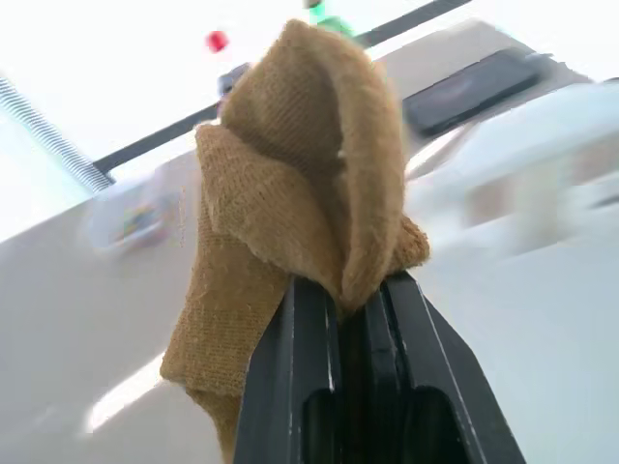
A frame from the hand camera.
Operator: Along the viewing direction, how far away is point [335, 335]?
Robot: Approximately 6.3 cm.
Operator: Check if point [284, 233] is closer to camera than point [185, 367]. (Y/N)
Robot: Y
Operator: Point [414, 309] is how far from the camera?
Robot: I'd say 6.6 cm.
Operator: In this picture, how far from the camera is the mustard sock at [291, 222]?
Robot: 7.6 cm from the camera.
